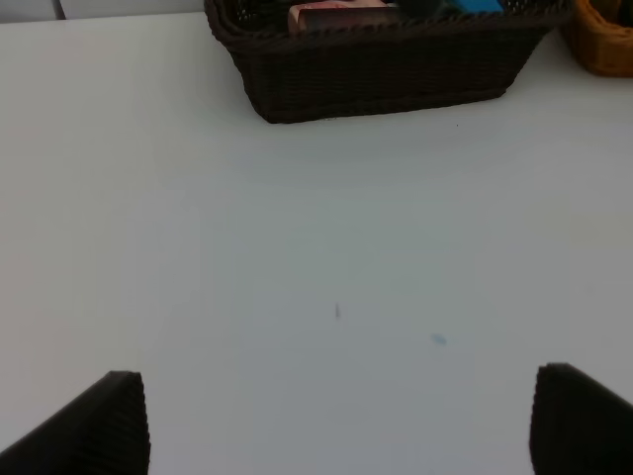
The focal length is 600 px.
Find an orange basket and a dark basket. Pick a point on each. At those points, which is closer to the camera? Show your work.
Orange basket: pixel (600, 44), depth ≈ 54.7 cm
Dark basket: pixel (411, 64), depth ≈ 49.3 cm
Comparison: 49.3 < 54.7
Closer to the camera: dark basket
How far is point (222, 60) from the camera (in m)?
0.576
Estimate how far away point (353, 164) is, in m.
0.502
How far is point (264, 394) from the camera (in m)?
0.382
